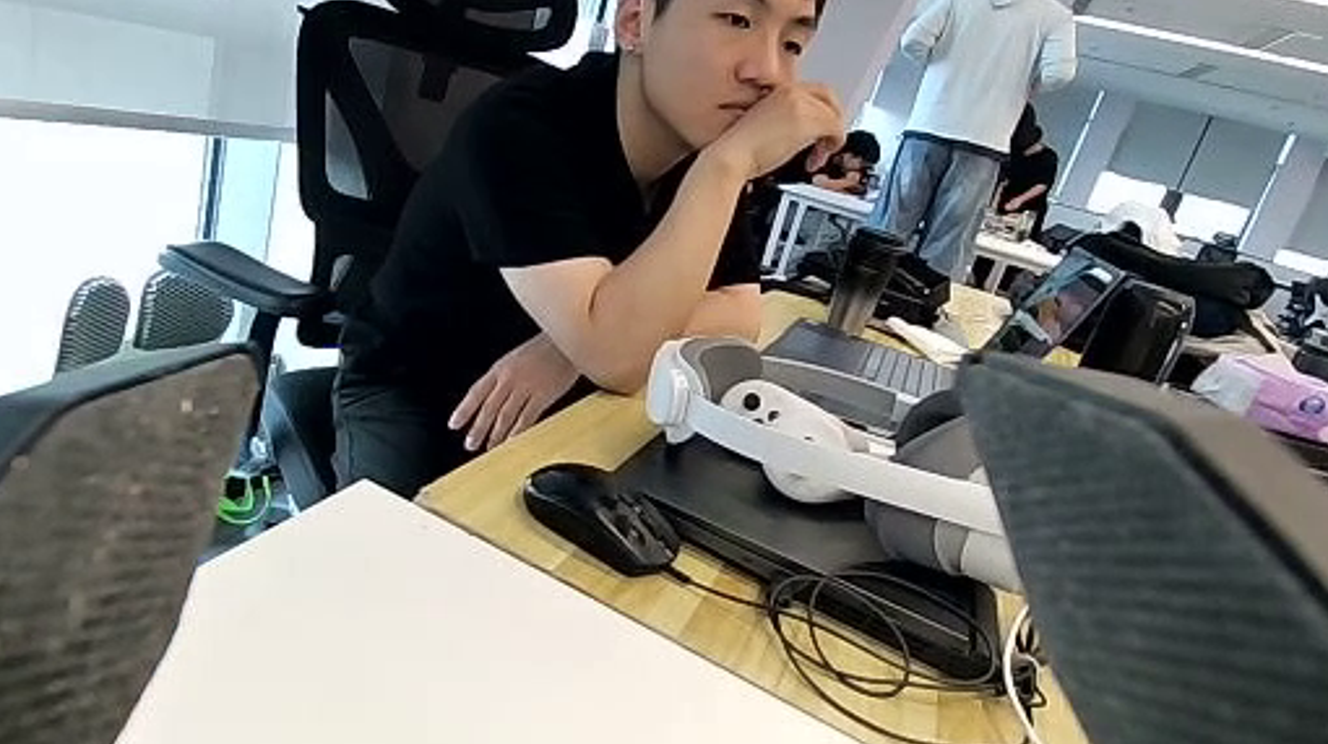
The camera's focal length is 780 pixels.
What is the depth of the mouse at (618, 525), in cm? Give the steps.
Real size ≈ 10.4 cm
Edges: (535, 472), (673, 560)
Size in the image = √((673 − 535)² + (560 − 472)²) = 164 px
Depth = focal length × real size / size in the image = 780 × 10.4 / 164 = 49.5 cm
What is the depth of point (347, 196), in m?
1.130
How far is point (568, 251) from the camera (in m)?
0.756
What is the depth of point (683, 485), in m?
0.551
